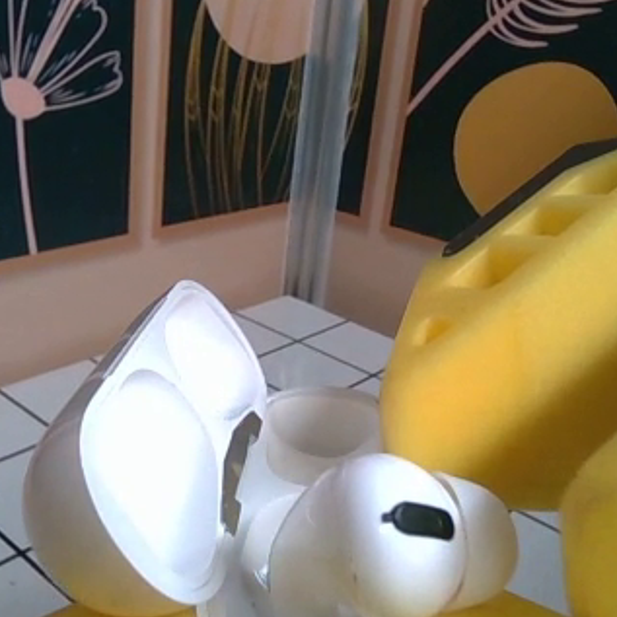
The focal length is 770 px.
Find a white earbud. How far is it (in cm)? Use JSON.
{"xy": [392, 544], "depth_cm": 7.5}
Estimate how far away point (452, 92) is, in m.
0.820
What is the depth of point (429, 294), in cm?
10.6
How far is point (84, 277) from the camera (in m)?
0.732
